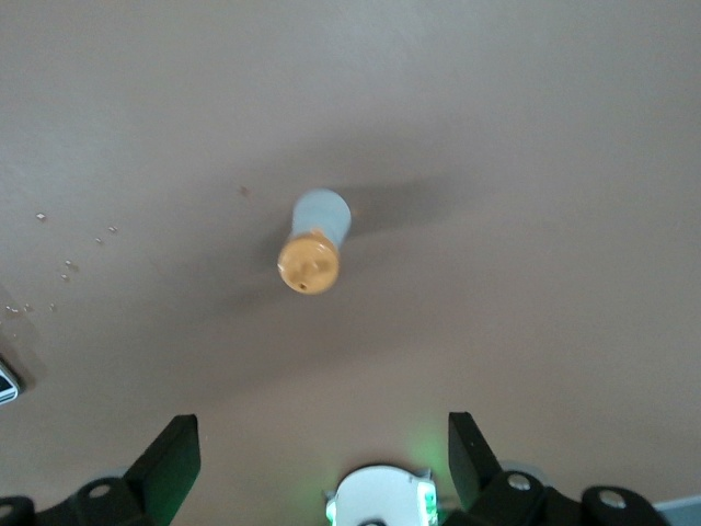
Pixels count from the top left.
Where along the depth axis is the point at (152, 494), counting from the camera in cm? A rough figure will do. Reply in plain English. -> Looks like 12 cm.
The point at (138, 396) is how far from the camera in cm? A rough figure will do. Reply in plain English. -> About 64 cm.
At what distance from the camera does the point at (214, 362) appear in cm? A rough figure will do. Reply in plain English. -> 61 cm or so.
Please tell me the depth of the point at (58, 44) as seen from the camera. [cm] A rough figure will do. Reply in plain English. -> The point at (58, 44) sits about 45 cm away.
